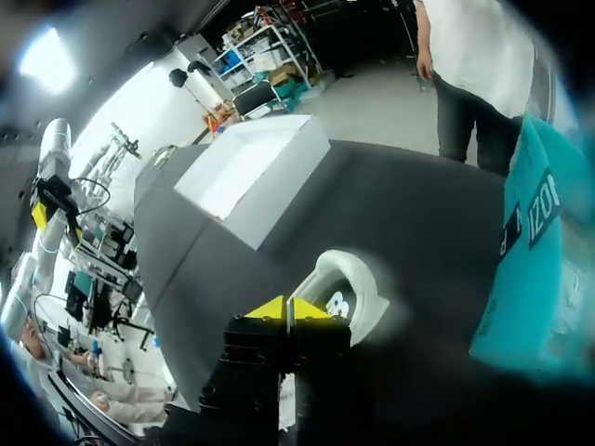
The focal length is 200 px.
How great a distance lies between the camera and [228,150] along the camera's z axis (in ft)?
2.00

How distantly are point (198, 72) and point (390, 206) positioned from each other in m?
5.03

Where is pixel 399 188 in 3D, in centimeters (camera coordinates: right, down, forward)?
(18.2, -6.3, 29.2)

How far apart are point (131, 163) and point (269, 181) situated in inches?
174.85

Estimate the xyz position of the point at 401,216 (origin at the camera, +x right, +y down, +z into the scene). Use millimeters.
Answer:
(168, -13, 267)

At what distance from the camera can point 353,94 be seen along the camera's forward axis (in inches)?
82.72

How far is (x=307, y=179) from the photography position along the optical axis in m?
0.41

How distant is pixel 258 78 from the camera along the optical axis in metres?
2.85

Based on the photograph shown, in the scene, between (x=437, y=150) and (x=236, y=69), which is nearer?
(x=437, y=150)

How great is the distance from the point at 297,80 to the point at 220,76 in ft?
7.08

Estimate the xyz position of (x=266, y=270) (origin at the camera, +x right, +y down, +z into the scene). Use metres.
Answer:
(-0.044, 0.079, 0.334)

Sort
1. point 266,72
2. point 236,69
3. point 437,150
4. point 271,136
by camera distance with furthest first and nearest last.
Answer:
point 236,69
point 266,72
point 437,150
point 271,136

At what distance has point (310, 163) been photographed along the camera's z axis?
1.314 feet

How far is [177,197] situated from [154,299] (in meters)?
0.46

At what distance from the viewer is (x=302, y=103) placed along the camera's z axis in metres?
2.59

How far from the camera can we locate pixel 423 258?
0.722 feet

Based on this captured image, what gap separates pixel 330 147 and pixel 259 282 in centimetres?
33.6

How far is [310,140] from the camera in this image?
0.38 metres

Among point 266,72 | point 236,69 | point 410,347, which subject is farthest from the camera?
point 236,69

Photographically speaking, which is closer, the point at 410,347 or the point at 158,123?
the point at 410,347

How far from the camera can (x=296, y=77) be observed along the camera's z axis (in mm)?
2562

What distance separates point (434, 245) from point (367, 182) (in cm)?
16.5

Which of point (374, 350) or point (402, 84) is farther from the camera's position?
point (402, 84)
